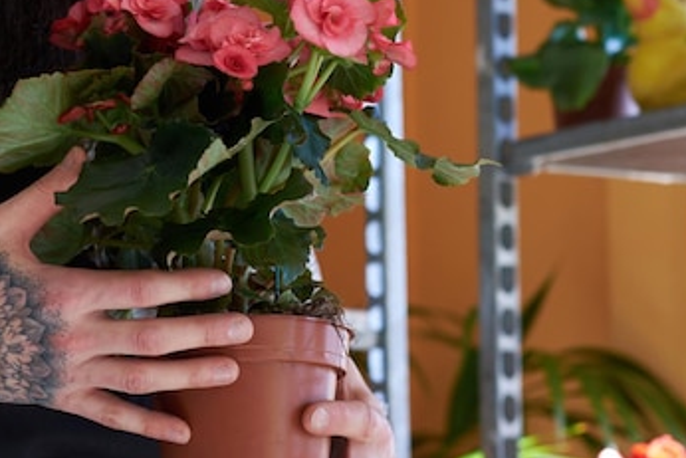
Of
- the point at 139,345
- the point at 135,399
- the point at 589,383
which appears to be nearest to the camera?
the point at 139,345

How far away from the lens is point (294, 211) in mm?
1245

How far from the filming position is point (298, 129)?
4.00 ft

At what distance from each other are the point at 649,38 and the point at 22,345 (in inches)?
50.8

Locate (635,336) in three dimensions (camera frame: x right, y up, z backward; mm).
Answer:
(670, -246, -3929)

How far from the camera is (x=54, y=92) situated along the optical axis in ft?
3.93

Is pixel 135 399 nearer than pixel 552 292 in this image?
Yes

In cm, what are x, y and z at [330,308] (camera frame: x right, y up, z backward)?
(-1, -6, -131)

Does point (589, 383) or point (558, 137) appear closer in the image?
point (558, 137)

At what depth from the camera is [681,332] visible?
3.88m

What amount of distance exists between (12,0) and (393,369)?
0.84 m

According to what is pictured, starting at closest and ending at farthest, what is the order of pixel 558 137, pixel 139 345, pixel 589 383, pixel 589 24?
pixel 139 345 < pixel 558 137 < pixel 589 24 < pixel 589 383

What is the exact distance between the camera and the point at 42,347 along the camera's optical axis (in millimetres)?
1217

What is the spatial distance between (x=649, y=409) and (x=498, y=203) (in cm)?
168

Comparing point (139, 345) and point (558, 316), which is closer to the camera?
point (139, 345)

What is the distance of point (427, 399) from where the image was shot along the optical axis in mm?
4536

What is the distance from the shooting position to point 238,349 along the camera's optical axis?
1.25 m

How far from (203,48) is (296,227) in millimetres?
153

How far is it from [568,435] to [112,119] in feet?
9.28

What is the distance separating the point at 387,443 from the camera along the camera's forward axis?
1485mm

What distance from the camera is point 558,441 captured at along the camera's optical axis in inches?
151

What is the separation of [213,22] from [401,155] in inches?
6.8

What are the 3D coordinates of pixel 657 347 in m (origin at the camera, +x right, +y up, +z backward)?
(0.71, -0.27, -3.90)
